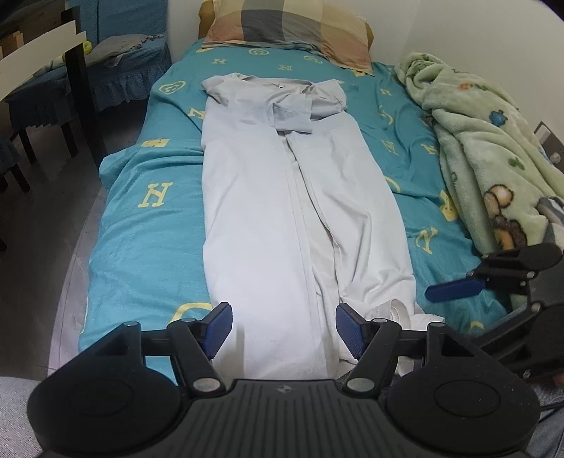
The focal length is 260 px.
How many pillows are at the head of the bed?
One pillow
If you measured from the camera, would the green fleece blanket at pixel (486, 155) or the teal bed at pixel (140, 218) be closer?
The teal bed
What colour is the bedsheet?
The bedsheet is teal blue with yellow patterns.
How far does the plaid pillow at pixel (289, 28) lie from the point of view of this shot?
78.3 centimeters
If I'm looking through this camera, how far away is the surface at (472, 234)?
38.5 centimeters
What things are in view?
There is a bed with a patterned sheet, a pale garment, a plaid pillow, a fuzzy blanket, some furniture at the left and black gripper parts.
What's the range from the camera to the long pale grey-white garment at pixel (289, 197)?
32.4 centimeters
